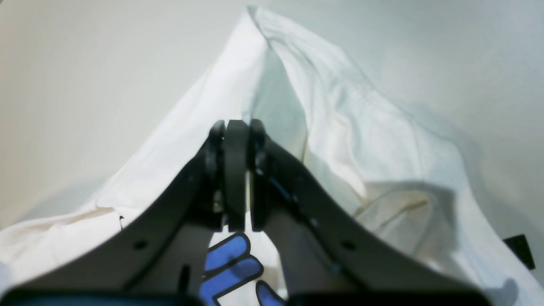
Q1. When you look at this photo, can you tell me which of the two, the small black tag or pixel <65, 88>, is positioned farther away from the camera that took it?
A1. pixel <65, 88>

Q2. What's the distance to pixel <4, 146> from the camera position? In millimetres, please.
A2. 307 mm

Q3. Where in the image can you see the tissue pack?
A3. not visible

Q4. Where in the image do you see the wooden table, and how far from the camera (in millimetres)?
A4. wooden table not found

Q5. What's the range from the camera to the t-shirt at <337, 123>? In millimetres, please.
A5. 182 mm

